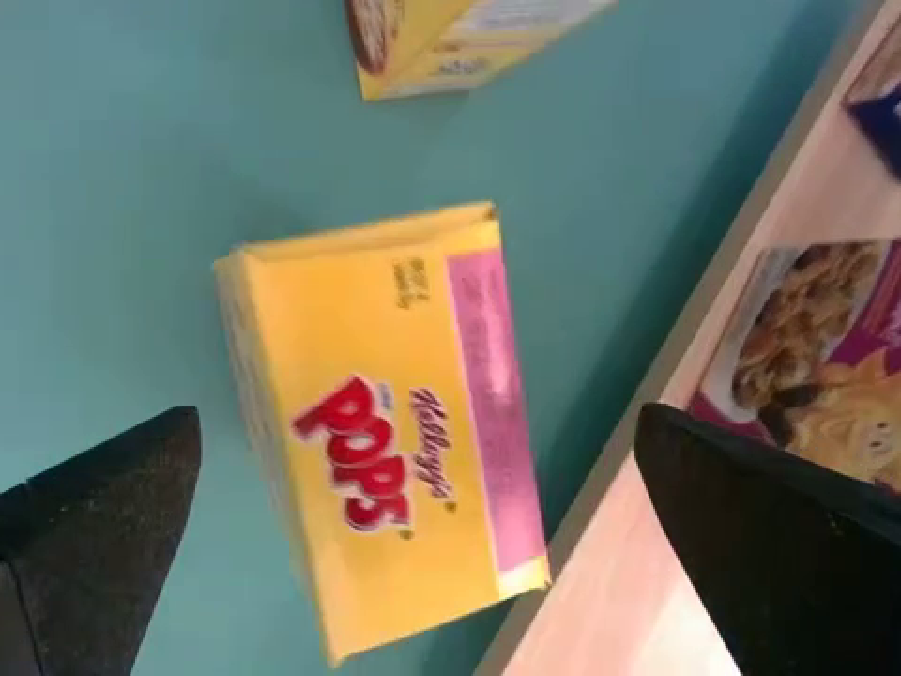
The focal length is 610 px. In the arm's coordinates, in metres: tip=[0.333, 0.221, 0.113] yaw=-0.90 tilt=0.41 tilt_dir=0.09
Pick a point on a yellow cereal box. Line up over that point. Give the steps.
Yellow cereal box: at (368, 318)
Spot straight below the gripper: (439, 444)
Gap right in the image ≈ -0.017 m
Gap up in the image ≈ 0.022 m
Image right, in the arm's axes = (cos(yaw), sin(yaw)) = (cos(-0.90), sin(-0.90)) = (0.622, -0.783)
Image up, in the arm's axes = (-sin(yaw), cos(yaw)) = (0.783, 0.622)
Move = gap right × image right + gap up × image up = -0.017 × (0.622, -0.783) + 0.022 × (0.783, 0.622) = (0.007, 0.027) m
New position = tip + move = (0.333, 0.221) + (0.007, 0.027) = (0.340, 0.248) m
Distance to move = √(0.007² + 0.027²) = 0.028 m
Lined up before the move (within 0.02 m)? 0.028 ≥ 0.02, so no
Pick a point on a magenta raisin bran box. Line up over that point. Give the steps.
Magenta raisin bran box: at (843, 376)
Spot straight below the gripper: (439, 444)
Gap right in the image ≈ 0.126 m
Gap up in the image ≈ 0.008 m
Image right, in the arm's axes = (cos(yaw), sin(yaw)) = (cos(-0.90), sin(-0.90)) = (0.622, -0.783)
Image up, in the arm's axes = (-sin(yaw), cos(yaw)) = (0.783, 0.622)
Move = gap right × image right + gap up × image up = 0.126 × (0.622, -0.783) + 0.008 × (0.783, 0.622) = (0.085, -0.094) m
New position = tip + move = (0.333, 0.221) + (0.085, -0.094) = (0.418, 0.127) m
Distance to move = √(0.085² + (-0.094)²) = 0.127 m
Lined up before the move (within 0.02 m)? 0.127 ≥ 0.02, so no
